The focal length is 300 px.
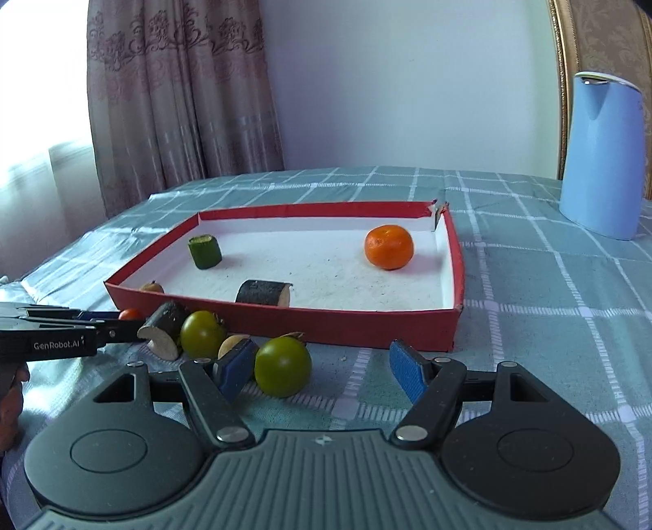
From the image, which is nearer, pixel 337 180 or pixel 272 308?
pixel 272 308

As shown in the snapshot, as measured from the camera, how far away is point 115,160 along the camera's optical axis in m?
0.827

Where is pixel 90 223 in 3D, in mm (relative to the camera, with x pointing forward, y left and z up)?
(832, 813, 169)

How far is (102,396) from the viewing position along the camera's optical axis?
6.2 centimetres

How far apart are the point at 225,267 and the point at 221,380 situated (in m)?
0.239

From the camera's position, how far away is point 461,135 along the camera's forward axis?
0.933m

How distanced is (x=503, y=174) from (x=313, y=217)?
1.549 feet

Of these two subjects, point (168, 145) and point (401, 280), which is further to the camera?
point (168, 145)

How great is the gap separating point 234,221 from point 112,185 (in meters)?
0.760

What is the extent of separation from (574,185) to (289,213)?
1.383ft

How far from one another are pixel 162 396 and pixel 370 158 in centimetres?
124.8

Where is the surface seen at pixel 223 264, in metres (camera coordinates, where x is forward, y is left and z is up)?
(0.322, 0.108, 0.008)

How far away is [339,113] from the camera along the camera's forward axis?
3.802 ft

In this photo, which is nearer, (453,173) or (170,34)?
(453,173)

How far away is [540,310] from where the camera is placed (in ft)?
0.639

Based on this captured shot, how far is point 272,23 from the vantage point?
106.1cm

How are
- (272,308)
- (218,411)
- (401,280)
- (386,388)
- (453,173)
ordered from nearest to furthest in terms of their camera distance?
(218,411) → (386,388) → (272,308) → (401,280) → (453,173)

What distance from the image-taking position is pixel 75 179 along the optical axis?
2.530 feet

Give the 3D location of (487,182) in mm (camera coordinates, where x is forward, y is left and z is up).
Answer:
(501, -313, 170)

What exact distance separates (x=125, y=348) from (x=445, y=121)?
44.39 inches

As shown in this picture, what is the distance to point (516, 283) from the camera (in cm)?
23.0

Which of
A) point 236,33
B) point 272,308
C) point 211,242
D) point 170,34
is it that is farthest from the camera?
point 236,33

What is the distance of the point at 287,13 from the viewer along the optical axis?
39.40 inches
